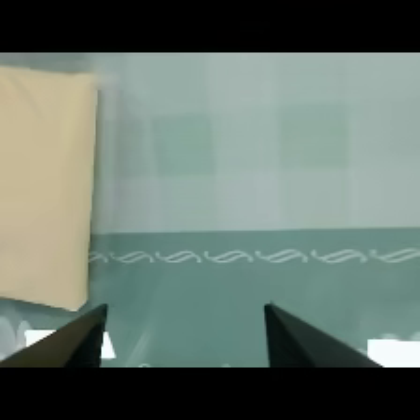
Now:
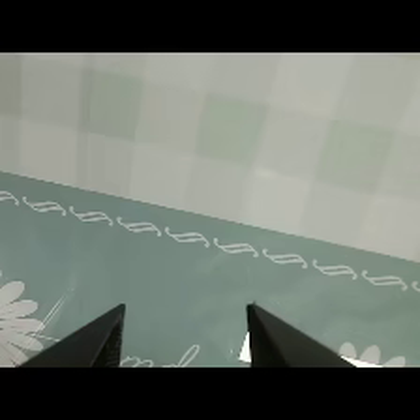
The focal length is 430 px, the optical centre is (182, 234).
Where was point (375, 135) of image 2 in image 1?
[335, 104]
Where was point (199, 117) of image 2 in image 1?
[155, 135]
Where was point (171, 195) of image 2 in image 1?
[152, 217]
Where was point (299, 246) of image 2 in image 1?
[292, 239]
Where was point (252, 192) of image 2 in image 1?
[227, 194]
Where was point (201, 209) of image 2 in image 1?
[184, 223]
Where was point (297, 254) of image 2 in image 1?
[293, 247]
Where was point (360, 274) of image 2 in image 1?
[369, 255]
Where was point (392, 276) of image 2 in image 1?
[407, 249]
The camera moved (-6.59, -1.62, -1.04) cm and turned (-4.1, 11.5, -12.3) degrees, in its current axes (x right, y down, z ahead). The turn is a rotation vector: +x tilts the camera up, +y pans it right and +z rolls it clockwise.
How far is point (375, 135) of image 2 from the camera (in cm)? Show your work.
Match in image 1: (335, 104)
Lens distortion: small
With the camera's turn undone = (335, 104) rotated by (4.1, -11.5, 12.3) degrees = (272, 104)
Parallax in x = 272 - 375 = -103 px
Pixels from centre = 272 - 182 = 90 px
Depth = (focal length * move right - pixels from centre * move ahead) / parallax = (430 * (-6.59) - 90 * (-1.04)) / (-103) = (-2833.7 - (-93.6)) / (-103) = -2740.1 / (-103) = 26.6 cm
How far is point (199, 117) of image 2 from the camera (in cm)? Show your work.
Match in image 1: (155, 135)
Lens distortion: small
With the camera's turn undone = (155, 135) rotated by (4.1, -11.5, 12.3) degrees = (92, 86)
Parallax in x = 92 - 199 = -107 px
Pixels from centre = 92 - 182 = -90 px
Depth = (focal length * move right - pixels from centre * move ahead) / parallax = (430 * (-6.59) - (-90) * (-1.04)) / (-107) = (-2833.7 - 93.6) / (-107) = -2927.3 / (-107) = 27.4 cm
